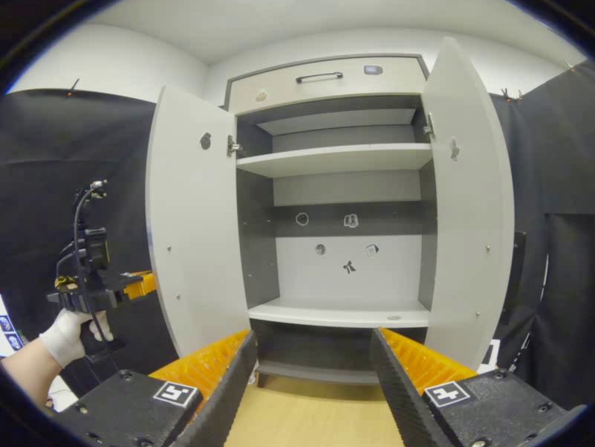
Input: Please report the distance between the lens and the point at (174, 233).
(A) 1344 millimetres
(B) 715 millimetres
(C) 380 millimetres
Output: C
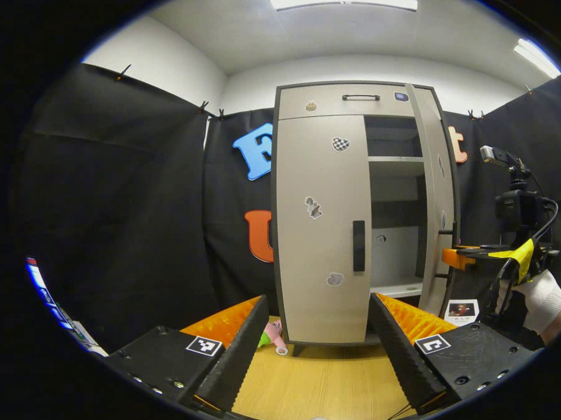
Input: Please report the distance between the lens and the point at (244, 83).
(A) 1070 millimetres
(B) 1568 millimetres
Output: B
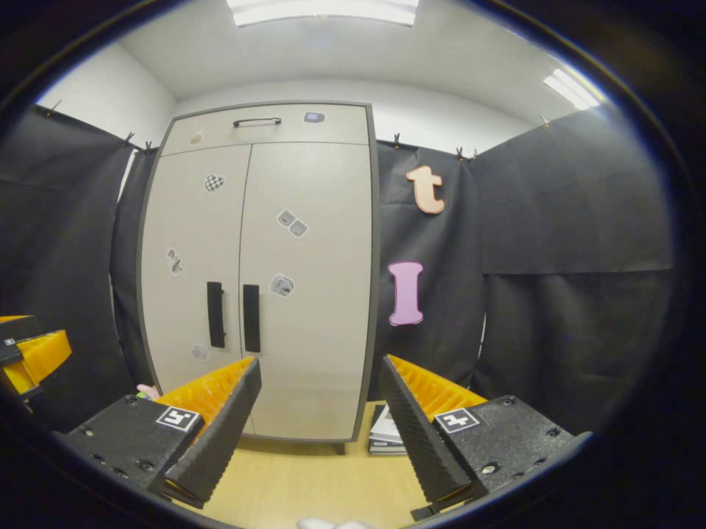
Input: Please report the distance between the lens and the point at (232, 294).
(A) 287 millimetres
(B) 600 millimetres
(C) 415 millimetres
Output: C
